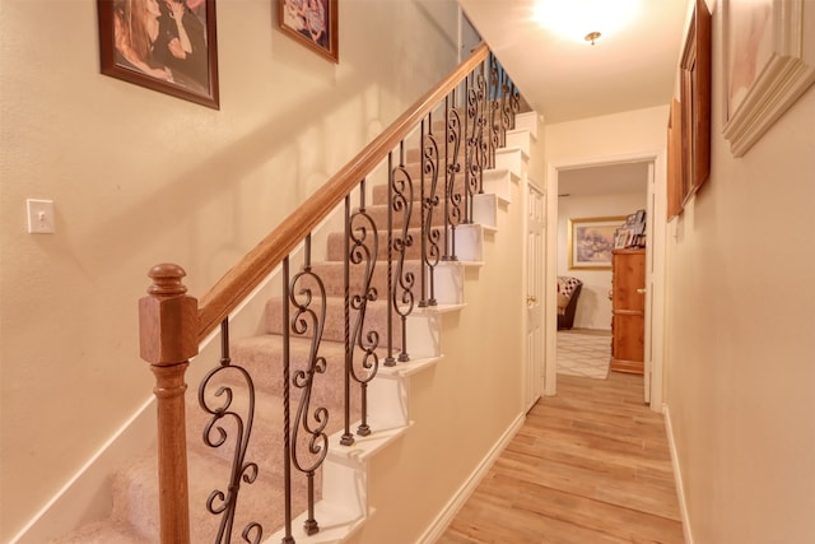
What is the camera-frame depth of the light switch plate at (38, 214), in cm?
148.2
